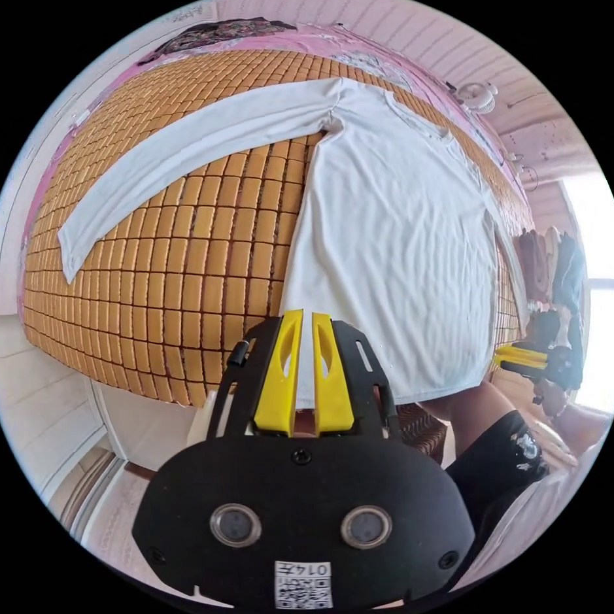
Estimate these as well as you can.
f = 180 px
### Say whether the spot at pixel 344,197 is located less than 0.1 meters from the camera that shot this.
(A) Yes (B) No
B

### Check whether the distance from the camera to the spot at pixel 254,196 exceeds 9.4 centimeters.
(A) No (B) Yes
B

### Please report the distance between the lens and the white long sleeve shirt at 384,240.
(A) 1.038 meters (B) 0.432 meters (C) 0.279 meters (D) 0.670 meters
C

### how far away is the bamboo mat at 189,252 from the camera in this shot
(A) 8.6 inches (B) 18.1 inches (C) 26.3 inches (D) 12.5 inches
A

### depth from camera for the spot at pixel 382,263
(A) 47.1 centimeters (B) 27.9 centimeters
B

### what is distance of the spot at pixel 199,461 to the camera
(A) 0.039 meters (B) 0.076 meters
A

